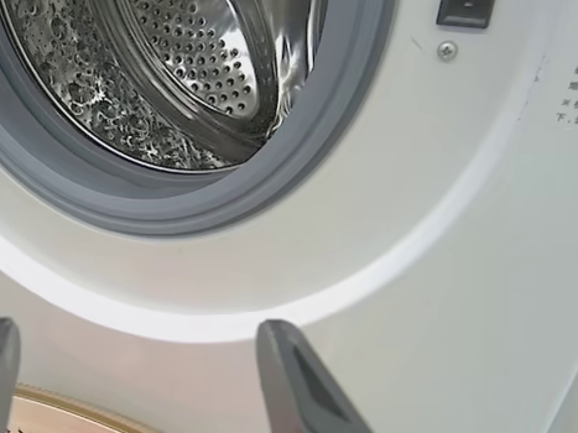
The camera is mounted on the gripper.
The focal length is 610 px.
point <128, 339> depth from viewpoint ... 17.5 inches
point <296, 385> depth from viewpoint ... 3.8 inches
point <566, 418> depth from viewpoint ... 29.8 inches
